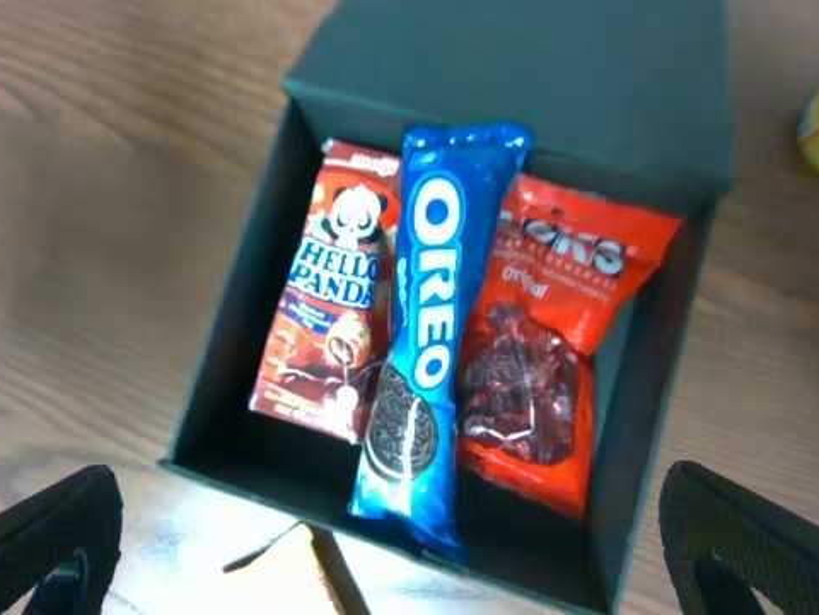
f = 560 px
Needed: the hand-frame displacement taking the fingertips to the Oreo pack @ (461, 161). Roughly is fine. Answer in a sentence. That's 1 inch right, 1 inch up and 7 inches forward.
